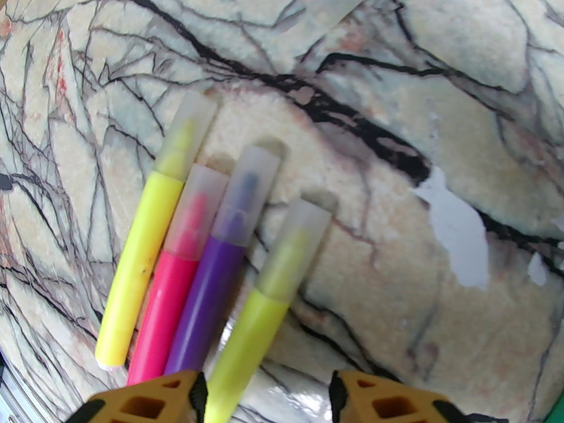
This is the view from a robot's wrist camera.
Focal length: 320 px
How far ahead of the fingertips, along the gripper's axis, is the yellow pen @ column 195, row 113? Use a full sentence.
Projected onto the approach axis, the distance from the fingertips to the yellow pen @ column 195, row 113 comes to 70 millimeters.
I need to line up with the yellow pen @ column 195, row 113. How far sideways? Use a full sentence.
Seen from the wrist camera, the yellow pen @ column 195, row 113 is offset from the fingertips by 32 millimeters to the left.
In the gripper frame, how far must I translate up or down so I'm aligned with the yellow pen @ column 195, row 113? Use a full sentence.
To bring the jaws onto the yellow pen @ column 195, row 113 vertically in the wrist view, the gripper should travel 59 millimeters up.
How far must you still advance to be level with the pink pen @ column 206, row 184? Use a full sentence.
Depth-wise, along the approach, the pink pen @ column 206, row 184 lies in front of the fingers by 50 millimeters.
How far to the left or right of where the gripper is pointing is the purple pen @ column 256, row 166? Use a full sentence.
I need to move sideways to line up with the purple pen @ column 256, row 166, and the move is 7 millimeters to the left.
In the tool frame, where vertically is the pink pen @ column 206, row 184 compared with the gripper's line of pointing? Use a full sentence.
According to the wrist camera, the pink pen @ column 206, row 184 sits relative to the claw's center line at 36 millimeters up.
